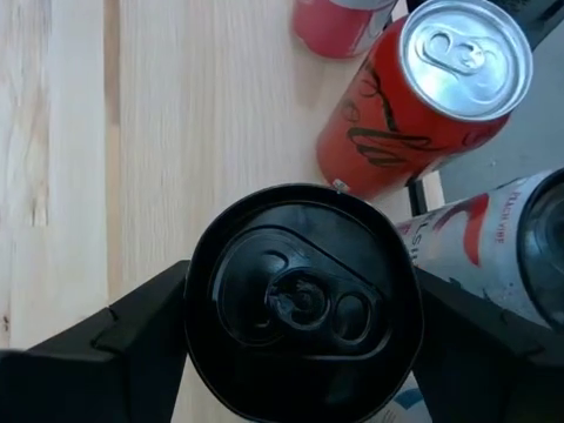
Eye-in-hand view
**Question:** Quick one: depth of the tall black-topped can at (302, 299) (m)?
**Answer:** 0.088

**Question:** Quick one: depth of the spot at (301, 275) (m)?
**Answer:** 0.088

**Question:** Quick one: depth of the spot at (316, 210) (m)?
**Answer:** 0.093

